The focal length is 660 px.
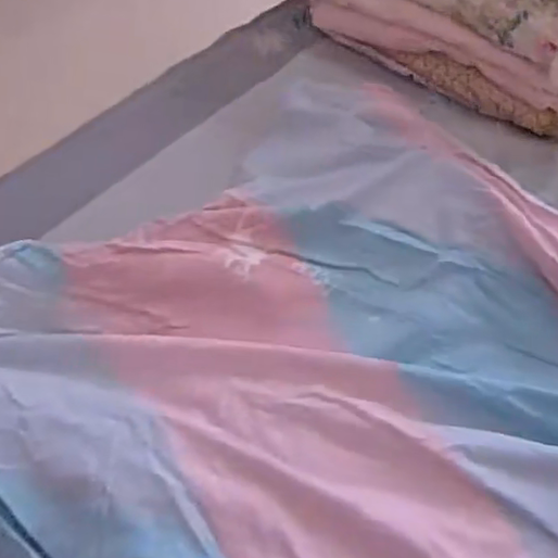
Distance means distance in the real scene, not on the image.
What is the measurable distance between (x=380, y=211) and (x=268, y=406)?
0.25m

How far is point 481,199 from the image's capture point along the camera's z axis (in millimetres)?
756

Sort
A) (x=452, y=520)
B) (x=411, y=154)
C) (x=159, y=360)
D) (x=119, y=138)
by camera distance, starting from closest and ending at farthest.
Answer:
(x=452, y=520) → (x=159, y=360) → (x=411, y=154) → (x=119, y=138)

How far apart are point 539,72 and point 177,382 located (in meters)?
0.59

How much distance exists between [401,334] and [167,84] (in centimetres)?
52.2

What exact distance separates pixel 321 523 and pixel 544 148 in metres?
0.58

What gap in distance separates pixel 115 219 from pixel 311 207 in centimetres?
24.3

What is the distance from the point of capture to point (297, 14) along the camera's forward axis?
100.3 centimetres

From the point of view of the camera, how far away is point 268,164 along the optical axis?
0.83 m

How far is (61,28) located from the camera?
2054 millimetres

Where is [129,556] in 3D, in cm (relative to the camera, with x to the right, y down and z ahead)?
(-11.9, 22.3, 60.8)

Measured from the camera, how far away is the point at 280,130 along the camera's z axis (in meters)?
0.83

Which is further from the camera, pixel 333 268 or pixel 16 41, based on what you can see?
pixel 16 41

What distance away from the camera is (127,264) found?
0.75 m

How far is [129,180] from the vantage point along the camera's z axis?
0.84 meters

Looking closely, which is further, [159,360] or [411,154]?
[411,154]

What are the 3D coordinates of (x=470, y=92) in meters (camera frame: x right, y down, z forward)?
(0.281, -0.274, 0.912)

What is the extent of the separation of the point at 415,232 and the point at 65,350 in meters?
0.39

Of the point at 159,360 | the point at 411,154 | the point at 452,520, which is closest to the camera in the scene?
the point at 452,520

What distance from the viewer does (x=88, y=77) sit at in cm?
215.7

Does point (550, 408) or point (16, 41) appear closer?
point (550, 408)

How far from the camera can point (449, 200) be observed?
0.76m

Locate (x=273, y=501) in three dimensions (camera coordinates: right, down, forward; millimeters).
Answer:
(-1, 194, 636)
